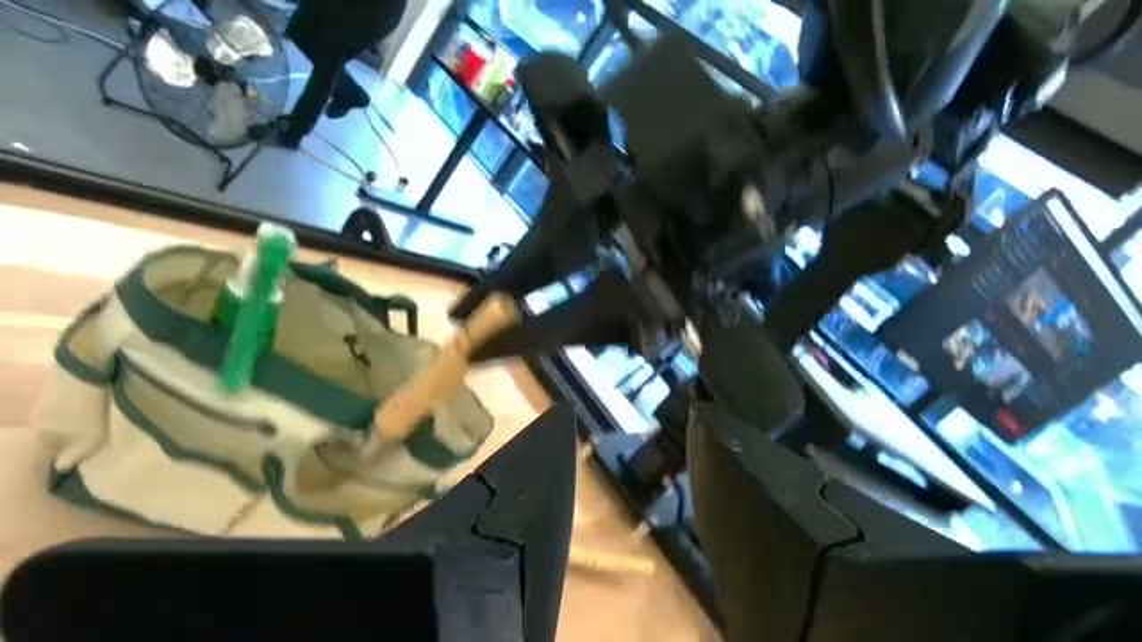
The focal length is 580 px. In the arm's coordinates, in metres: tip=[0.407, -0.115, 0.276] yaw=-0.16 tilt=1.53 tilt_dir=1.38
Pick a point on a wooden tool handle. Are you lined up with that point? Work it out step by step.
Wooden tool handle: pixel (438, 380)
Where the gripper would land, going straight down: below the image
Gap right in the image ≈ -0.016 m
Gap up in the image ≈ 0.126 m
Image right, in the arm's axes = (cos(yaw), sin(yaw)) = (cos(-0.16), sin(-0.16)) = (0.987, -0.159)
Image up, in the arm's axes = (-sin(yaw), cos(yaw)) = (0.159, 0.987)
Move = gap right · image right + gap up · image up = -0.016 · (0.987, -0.159) + 0.126 · (0.159, 0.987) = (0.004, 0.127) m
Target = tip + move = (0.407, -0.115) + (0.004, 0.127) = (0.411, 0.012) m
Distance to move = √(0.004² + 0.127²) = 0.127 m
Lined up (within 0.02 m)? 0.127 ≥ 0.02, so no
